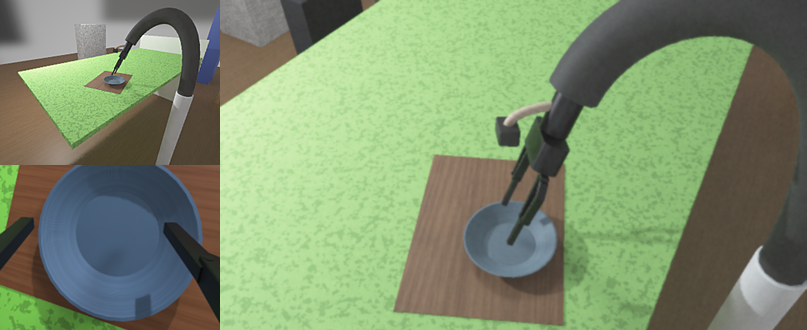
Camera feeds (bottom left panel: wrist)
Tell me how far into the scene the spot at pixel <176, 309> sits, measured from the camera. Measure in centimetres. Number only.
20.2

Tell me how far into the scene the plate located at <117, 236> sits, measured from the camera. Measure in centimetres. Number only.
20.3

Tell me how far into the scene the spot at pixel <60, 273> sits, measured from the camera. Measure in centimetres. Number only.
20.6

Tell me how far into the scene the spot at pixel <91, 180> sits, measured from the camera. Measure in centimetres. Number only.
19.4

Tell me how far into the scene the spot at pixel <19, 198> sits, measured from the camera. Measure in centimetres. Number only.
23.0

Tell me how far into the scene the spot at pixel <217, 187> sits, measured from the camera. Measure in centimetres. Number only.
18.1

